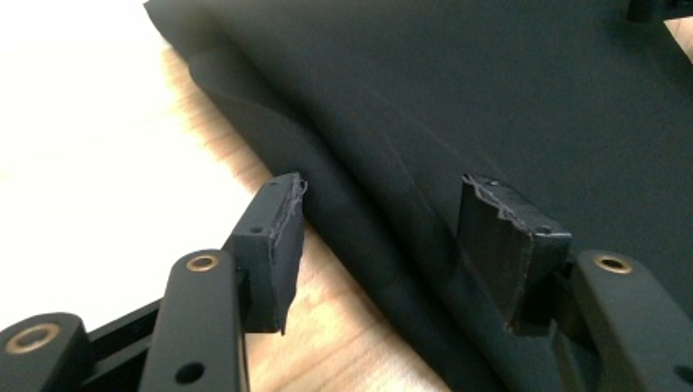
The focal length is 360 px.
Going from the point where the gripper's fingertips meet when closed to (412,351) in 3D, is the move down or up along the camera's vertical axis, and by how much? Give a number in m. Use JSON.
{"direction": "down", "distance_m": 0.046}

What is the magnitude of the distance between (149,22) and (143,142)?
0.05 metres

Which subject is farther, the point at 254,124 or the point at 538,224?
the point at 254,124

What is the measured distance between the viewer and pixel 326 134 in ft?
0.37

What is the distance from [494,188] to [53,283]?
0.12 meters

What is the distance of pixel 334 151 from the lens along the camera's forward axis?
0.11 metres

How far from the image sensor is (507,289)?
0.08 m

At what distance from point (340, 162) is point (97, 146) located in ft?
0.24

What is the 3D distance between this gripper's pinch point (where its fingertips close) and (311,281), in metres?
0.03

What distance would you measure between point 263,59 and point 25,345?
0.09 m

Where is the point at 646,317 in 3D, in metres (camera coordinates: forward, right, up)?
(0.054, 0.046, -0.019)

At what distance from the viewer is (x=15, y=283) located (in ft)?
0.29

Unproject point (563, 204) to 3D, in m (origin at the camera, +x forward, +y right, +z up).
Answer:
(0.165, 0.101, -0.004)

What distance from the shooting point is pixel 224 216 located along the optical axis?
112mm

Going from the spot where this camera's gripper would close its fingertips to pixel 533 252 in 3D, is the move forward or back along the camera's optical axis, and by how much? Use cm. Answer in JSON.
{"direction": "back", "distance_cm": 4.2}

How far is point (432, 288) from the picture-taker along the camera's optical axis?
0.10 m

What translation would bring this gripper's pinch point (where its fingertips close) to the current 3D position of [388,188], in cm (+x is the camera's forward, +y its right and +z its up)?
(-0.3, 0.3, 0.4)

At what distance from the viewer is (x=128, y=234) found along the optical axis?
0.10 meters

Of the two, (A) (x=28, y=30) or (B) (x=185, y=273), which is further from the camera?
(A) (x=28, y=30)

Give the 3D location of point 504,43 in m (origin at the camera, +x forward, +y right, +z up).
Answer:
(0.190, 0.085, 0.082)

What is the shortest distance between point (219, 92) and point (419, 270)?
0.08 metres

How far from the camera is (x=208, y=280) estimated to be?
0.209ft

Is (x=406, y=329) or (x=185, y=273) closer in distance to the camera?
(x=185, y=273)

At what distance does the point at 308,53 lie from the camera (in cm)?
12.2

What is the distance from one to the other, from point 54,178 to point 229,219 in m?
0.05
